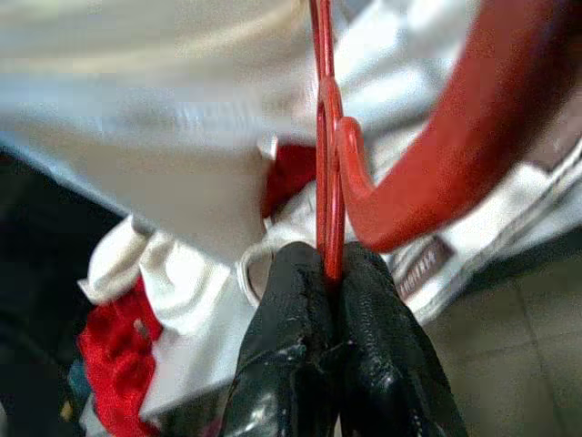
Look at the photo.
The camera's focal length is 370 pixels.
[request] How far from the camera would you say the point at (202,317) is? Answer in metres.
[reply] Approx. 0.43 metres
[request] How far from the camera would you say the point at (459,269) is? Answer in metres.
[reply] Approx. 0.16 metres
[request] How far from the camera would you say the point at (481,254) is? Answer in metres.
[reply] Approx. 0.15 metres
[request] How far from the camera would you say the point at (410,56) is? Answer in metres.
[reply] Approx. 0.18 metres
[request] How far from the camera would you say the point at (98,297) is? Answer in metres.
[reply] Approx. 0.56 metres
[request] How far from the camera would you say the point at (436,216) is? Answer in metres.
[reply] Approx. 0.05 metres
